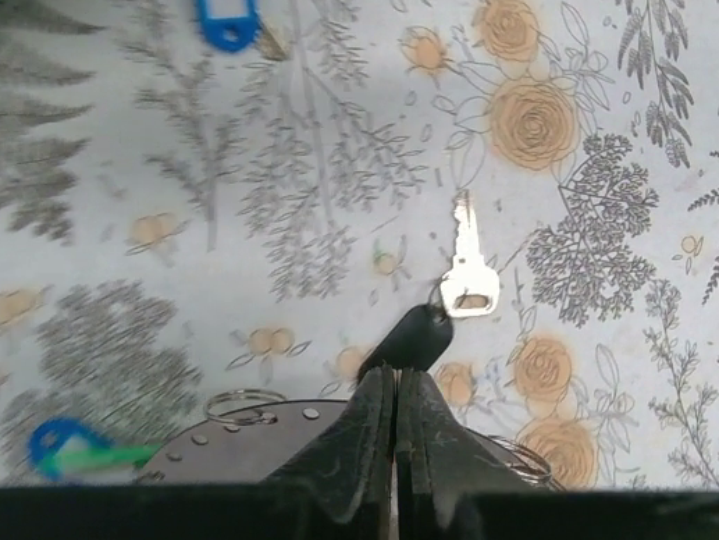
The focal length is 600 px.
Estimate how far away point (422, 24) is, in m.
0.248
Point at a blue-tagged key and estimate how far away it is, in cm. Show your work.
Location: (216, 18)
Endpoints: (197, 13), (254, 5)
Apparent size = √((254 - 197)² + (13 - 5)²) = 58 px
Real size ≈ 2.1 cm
Distance from the camera = focal length · real size / apparent size = 600 · 2.1 / 58 = 21.7 cm
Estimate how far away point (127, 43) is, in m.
0.227
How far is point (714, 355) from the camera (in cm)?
27.4
